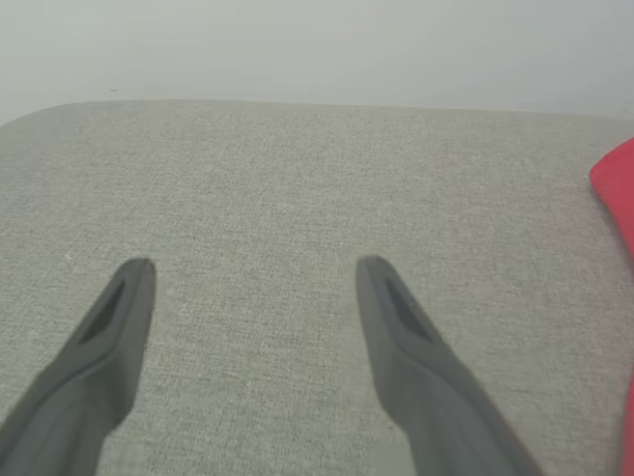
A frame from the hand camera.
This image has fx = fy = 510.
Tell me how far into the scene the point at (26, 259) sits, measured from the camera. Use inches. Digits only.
10.8
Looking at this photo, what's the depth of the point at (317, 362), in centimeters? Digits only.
21.8
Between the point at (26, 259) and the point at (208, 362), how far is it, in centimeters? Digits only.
13.8
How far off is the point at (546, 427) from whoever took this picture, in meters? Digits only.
0.197
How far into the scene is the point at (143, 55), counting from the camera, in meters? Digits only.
0.655
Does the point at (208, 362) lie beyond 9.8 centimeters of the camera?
Yes.
